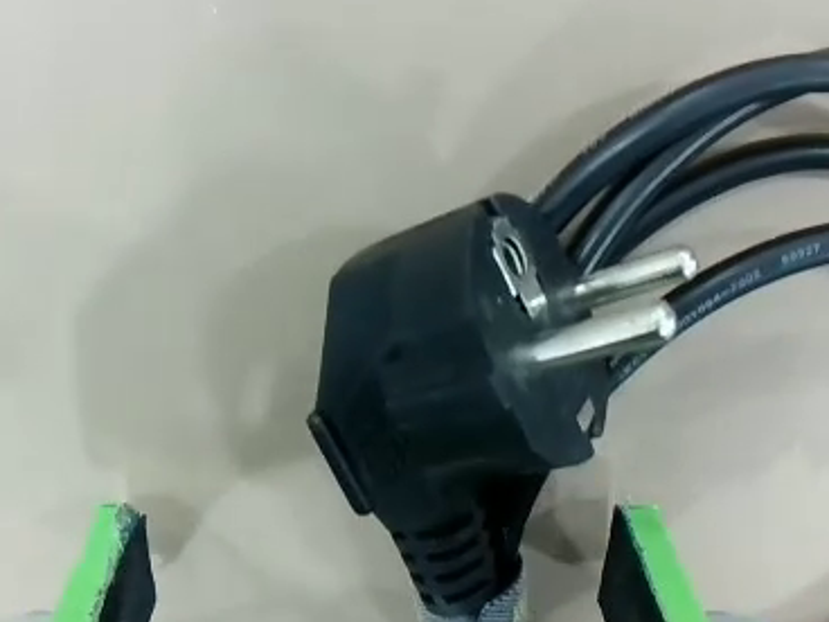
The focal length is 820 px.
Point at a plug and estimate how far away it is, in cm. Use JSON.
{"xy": [469, 343], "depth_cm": 9.7}
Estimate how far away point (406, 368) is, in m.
0.102
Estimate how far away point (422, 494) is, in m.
0.112
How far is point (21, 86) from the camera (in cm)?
13.1
